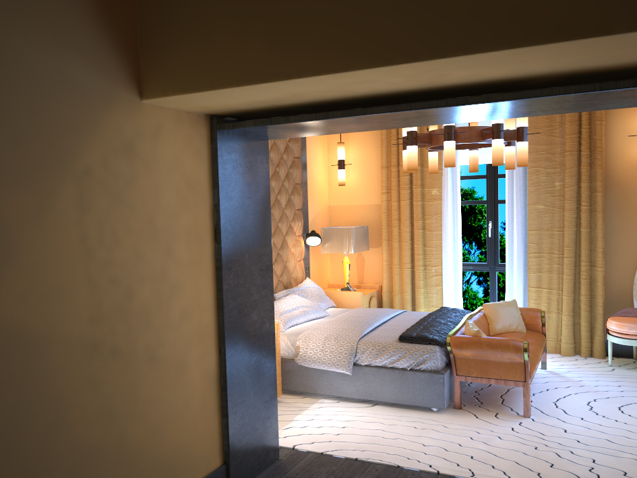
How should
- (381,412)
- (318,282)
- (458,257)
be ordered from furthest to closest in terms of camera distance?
(318,282)
(458,257)
(381,412)

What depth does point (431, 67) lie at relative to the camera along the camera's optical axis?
2.36 metres

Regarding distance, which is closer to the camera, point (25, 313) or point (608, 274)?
point (25, 313)

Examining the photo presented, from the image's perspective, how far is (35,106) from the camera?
7.57 feet

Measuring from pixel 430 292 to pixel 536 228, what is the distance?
1.40m

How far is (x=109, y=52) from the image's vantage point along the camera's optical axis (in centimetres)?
266

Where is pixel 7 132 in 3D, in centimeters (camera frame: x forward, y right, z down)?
(220, -115, -39)

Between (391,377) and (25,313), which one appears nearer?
(25,313)

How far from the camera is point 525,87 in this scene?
284cm

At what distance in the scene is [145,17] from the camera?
9.21 feet

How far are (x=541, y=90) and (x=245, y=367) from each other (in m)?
2.22

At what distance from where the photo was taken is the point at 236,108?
10.3ft

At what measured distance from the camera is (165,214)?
300cm

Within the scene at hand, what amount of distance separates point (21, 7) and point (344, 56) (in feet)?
4.07

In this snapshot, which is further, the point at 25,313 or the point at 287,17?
the point at 287,17

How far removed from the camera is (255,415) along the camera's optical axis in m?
3.69

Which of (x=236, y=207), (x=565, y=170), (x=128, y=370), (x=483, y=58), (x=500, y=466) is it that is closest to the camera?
(x=483, y=58)

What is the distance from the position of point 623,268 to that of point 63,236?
577cm

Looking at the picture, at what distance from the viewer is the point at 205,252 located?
10.8 feet

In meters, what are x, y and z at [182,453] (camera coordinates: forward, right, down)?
(3.10, -0.72, 1.13)

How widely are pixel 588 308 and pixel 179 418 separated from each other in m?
4.78

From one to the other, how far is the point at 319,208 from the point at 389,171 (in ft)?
3.24

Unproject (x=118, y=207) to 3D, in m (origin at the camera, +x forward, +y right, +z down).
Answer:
(2.70, -0.91, -0.14)
